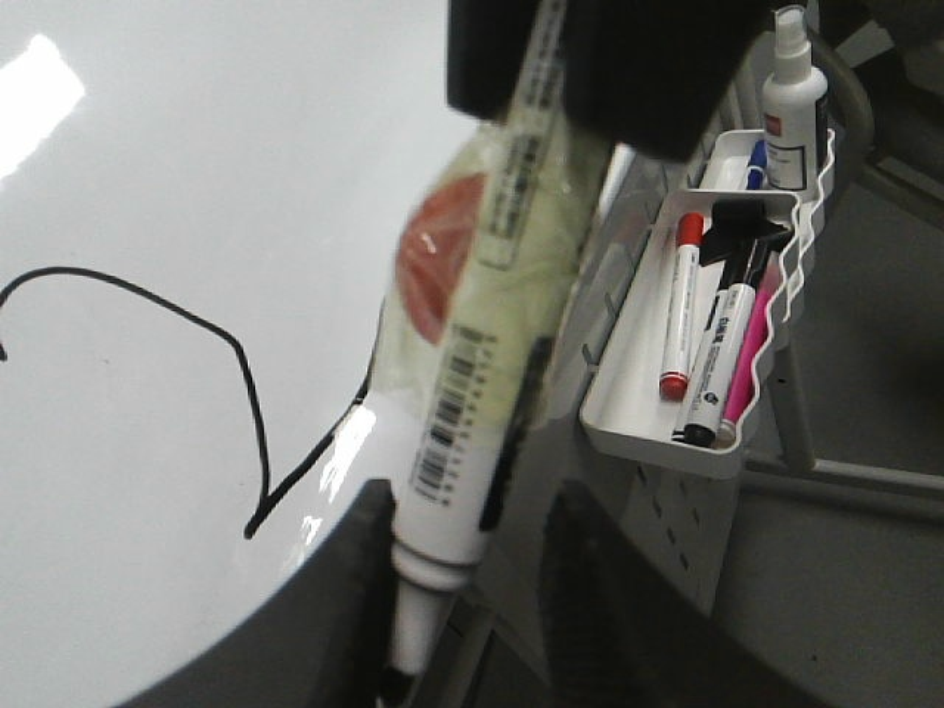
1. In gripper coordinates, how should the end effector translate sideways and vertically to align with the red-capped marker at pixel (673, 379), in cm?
right 11.7 centimetres / down 10.1 centimetres
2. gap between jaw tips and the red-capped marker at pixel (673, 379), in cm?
31.5 centimetres
